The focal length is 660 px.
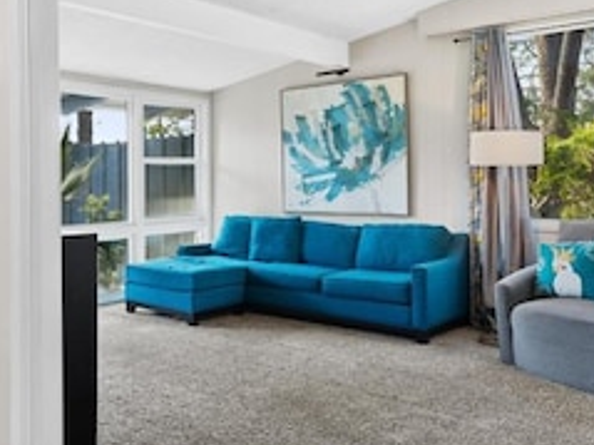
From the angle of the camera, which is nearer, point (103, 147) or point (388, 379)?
point (388, 379)

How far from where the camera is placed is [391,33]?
6.17 meters

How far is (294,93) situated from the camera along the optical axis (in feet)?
21.8

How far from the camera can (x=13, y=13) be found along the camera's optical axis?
69.3 inches

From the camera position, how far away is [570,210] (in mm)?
5631

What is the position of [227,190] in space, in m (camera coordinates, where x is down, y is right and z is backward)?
(-0.35, -0.79, -7.20)

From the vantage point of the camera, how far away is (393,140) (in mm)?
6160

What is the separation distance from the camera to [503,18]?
5.59 meters

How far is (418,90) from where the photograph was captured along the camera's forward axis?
20.0ft

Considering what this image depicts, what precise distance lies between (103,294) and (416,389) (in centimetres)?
328

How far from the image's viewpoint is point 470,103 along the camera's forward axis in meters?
5.83

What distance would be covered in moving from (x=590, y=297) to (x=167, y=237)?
3.83 meters

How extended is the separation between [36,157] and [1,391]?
725 millimetres

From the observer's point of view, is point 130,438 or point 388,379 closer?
point 130,438

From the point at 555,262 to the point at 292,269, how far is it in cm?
184

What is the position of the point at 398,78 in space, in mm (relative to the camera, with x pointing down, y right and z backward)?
(-1258, 789, -6115)

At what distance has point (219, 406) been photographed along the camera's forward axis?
11.4 feet

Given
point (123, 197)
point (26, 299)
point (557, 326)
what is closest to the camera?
point (26, 299)

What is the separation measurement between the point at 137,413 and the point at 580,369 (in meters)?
2.41

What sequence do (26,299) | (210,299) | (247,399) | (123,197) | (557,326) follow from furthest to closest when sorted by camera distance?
(123,197)
(210,299)
(557,326)
(247,399)
(26,299)

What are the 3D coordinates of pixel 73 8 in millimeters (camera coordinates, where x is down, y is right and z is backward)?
(-1335, -1382, -3859)

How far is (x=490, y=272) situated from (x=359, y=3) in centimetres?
228

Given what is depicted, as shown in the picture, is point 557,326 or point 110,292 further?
point 110,292
